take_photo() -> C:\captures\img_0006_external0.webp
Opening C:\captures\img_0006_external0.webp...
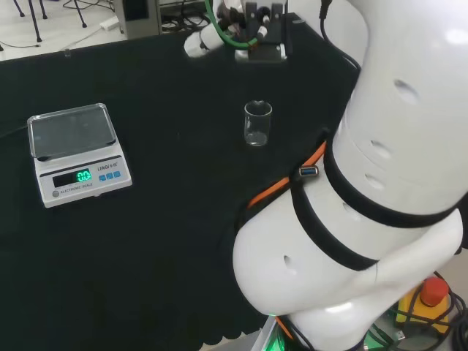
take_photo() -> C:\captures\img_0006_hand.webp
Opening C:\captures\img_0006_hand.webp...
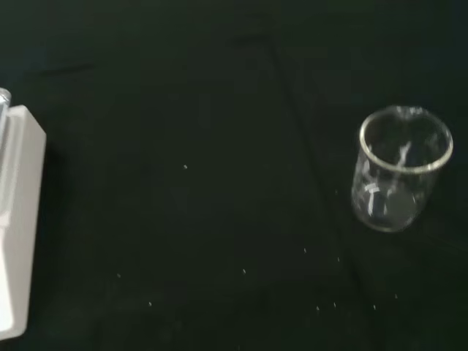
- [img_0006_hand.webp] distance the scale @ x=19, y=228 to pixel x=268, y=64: 33.7 cm
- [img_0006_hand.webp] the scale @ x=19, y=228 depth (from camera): 41.8 cm
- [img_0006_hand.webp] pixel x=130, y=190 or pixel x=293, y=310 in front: Pixel x=293, y=310
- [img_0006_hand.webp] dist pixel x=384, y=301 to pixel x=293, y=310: 7.5 cm
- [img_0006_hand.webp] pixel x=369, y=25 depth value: 58.4 cm
